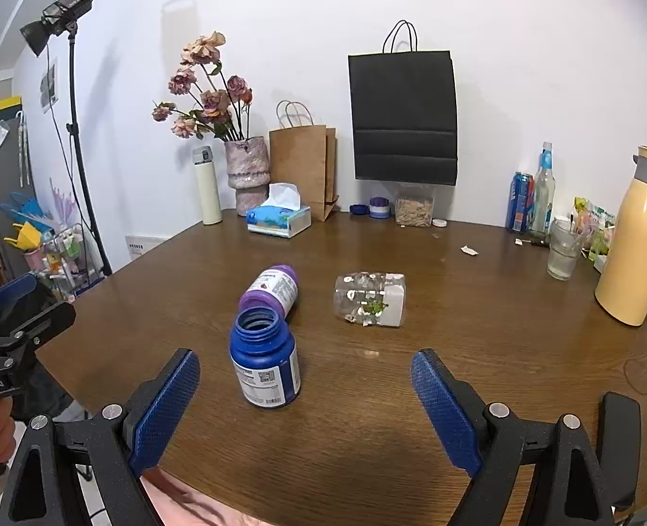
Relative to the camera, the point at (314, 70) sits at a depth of 28.2 inches.
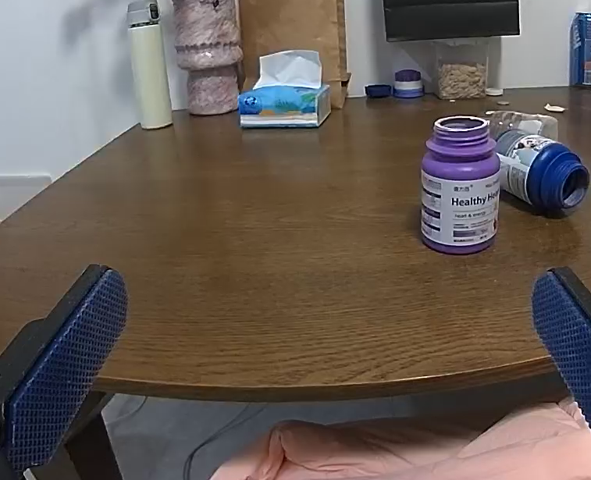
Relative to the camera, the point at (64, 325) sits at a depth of 3.5 inches.
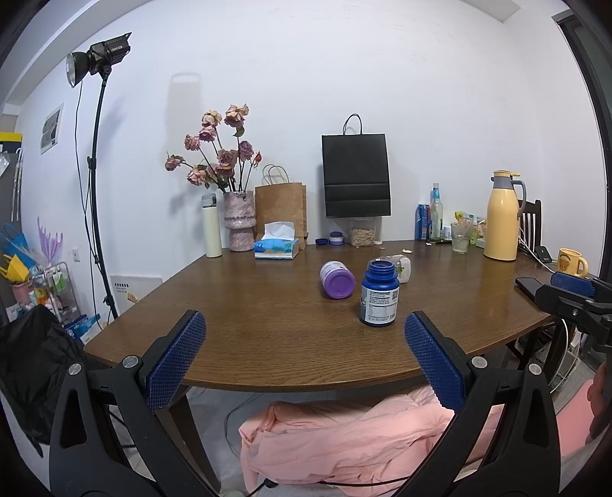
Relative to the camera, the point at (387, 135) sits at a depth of 36.9 inches.
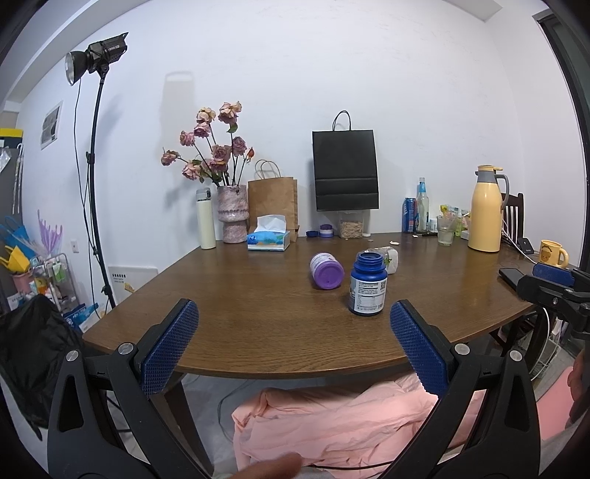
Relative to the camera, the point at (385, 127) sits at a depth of 36.6 inches.
